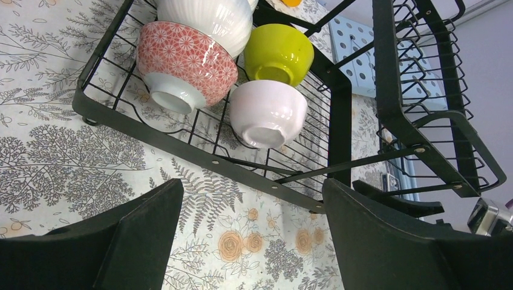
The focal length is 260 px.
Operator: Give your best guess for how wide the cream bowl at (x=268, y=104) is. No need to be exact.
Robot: 4 inches.
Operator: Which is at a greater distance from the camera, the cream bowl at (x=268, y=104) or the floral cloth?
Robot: The floral cloth.
